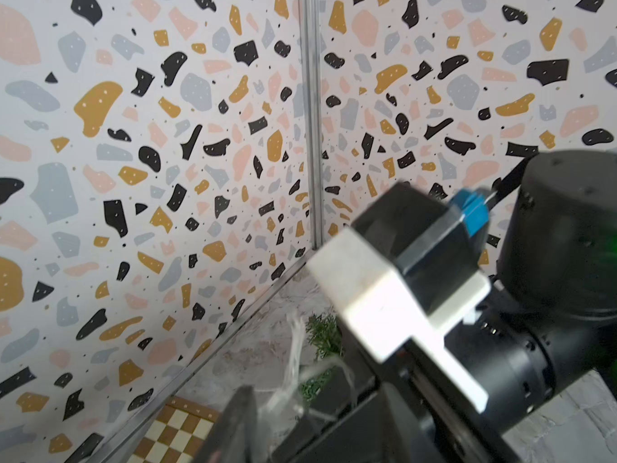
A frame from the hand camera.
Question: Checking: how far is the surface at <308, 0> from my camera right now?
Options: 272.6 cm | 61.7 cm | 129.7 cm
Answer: 61.7 cm

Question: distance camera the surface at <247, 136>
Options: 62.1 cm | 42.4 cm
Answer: 62.1 cm

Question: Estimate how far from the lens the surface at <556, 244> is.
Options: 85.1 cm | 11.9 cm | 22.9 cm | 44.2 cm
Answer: 11.9 cm

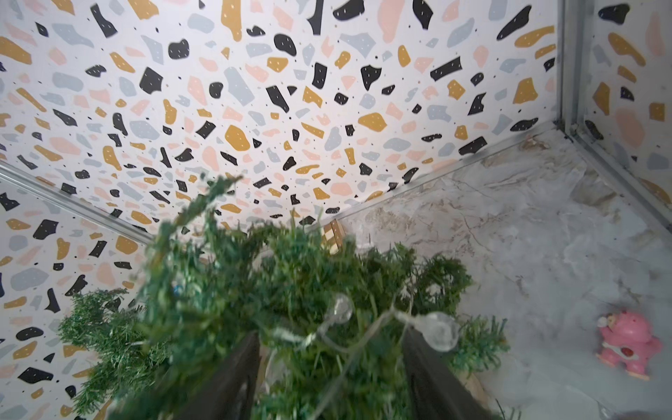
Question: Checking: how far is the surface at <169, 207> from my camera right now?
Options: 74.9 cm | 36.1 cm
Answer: 74.9 cm

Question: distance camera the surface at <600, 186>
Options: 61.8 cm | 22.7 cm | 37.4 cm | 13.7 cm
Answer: 37.4 cm

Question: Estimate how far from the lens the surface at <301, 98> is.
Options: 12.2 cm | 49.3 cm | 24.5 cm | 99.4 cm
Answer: 49.3 cm

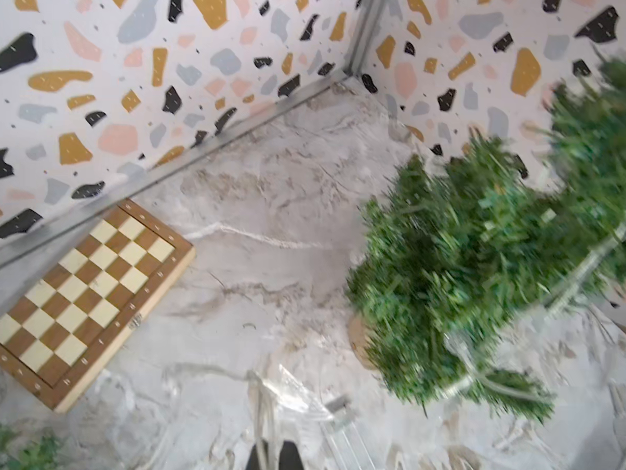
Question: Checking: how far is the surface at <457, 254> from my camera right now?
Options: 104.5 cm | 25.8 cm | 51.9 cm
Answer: 25.8 cm

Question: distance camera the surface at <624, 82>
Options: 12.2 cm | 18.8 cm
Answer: 18.8 cm

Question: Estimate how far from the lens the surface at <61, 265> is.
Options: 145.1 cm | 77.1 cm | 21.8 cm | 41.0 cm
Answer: 41.0 cm

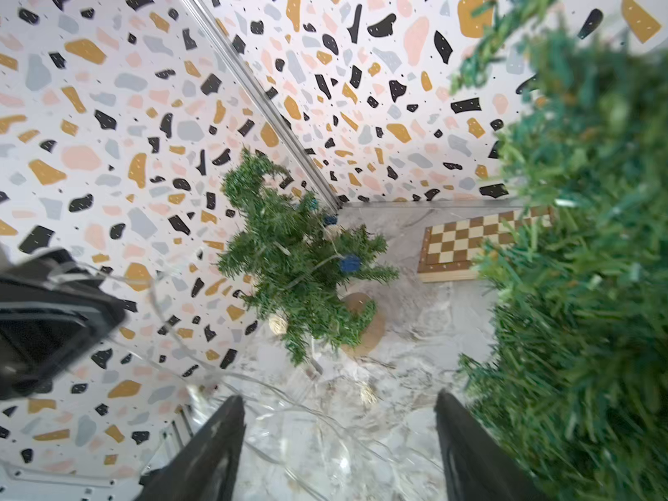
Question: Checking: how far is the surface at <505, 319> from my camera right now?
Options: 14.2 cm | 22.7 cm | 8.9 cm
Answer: 22.7 cm

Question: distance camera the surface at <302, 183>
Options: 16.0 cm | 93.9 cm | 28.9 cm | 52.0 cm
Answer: 93.9 cm

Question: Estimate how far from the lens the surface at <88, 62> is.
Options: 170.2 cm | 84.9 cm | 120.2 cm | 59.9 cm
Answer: 59.9 cm

